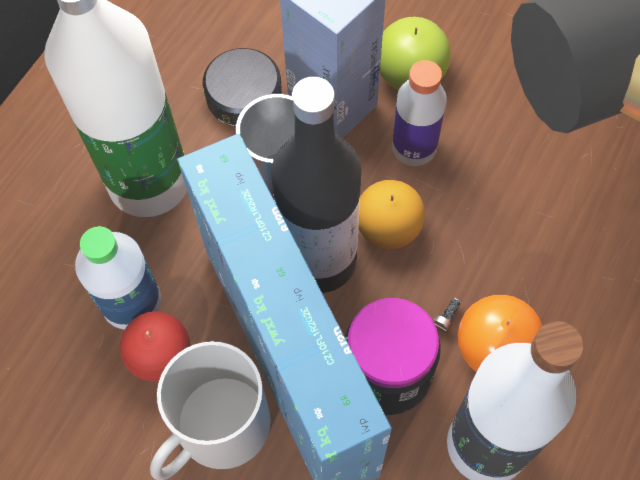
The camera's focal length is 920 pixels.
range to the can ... 98.8 centimeters
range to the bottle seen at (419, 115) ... 89.3 centimeters
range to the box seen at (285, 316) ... 70.3 centimeters
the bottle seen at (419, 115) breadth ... 4.6 centimeters
